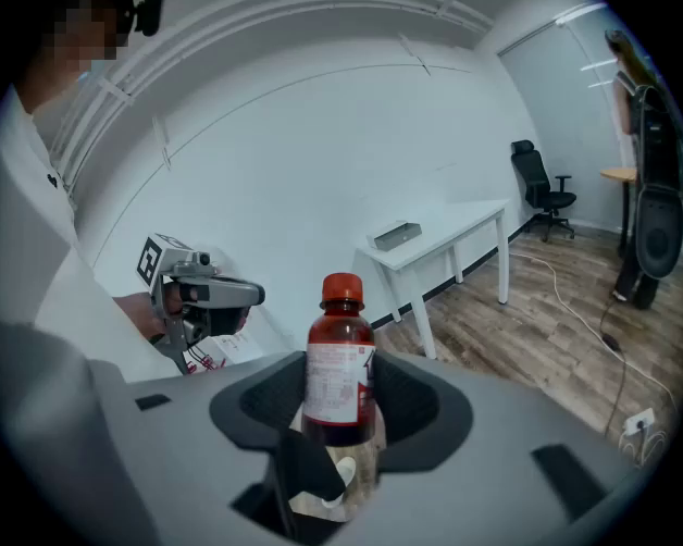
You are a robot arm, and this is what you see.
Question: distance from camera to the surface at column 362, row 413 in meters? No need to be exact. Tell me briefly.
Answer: About 0.09 m.

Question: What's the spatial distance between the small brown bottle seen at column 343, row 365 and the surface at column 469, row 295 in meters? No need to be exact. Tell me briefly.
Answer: Roughly 1.51 m in a straight line.

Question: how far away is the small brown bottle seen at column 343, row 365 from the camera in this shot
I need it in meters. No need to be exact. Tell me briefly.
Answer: The camera is 0.09 m from the small brown bottle seen at column 343, row 365.

